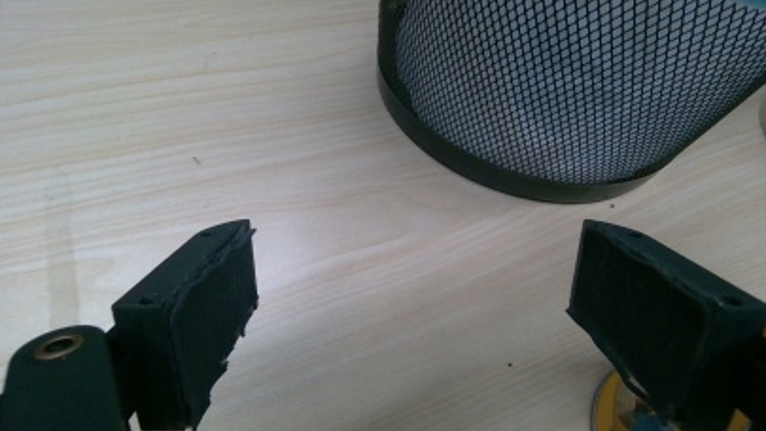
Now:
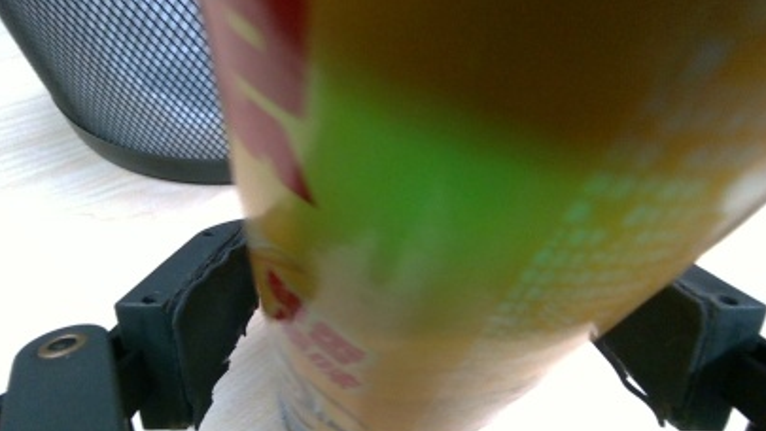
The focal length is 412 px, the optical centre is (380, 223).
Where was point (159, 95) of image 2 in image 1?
[526, 112]
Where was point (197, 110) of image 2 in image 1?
[550, 133]
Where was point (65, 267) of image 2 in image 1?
[392, 243]
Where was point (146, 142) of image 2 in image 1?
[473, 143]
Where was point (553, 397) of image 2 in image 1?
out of view
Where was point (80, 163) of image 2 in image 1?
[389, 144]
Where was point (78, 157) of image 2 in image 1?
[389, 137]
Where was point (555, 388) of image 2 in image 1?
out of view
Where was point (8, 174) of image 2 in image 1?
[338, 139]
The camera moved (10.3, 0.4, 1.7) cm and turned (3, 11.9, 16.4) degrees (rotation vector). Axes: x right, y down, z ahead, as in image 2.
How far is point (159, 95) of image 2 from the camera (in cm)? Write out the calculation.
In image 1: (526, 112)
Lens distortion: small
Corrected for the turn = (526, 112) rotated by (-3, -11.9, -16.4) degrees = (403, 116)
Disparity in x = 403 - 159 = 244 px
Pixels from centre = 403 - 380 = 23 px
Depth = (focal length * move right - pixels from centre * move ahead) / disparity = (412 * 10.3 - 23 * 1.7) / 244 = (4243.6 - 39.1) / 244 = 4204.5 / 244 = 17.2 cm
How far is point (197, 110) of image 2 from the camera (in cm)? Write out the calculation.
In image 1: (550, 133)
Lens distortion: small
Corrected for the turn = (550, 133) rotated by (-3, -11.9, -16.4) degrees = (430, 130)
Disparity in x = 430 - 197 = 233 px
Pixels from centre = 430 - 380 = 50 px
Depth = (focal length * move right - pixels from centre * move ahead) / disparity = (412 * 10.3 - 50 * 1.7) / 233 = (4243.6 - 85) / 233 = 4158.6 / 233 = 17.8 cm
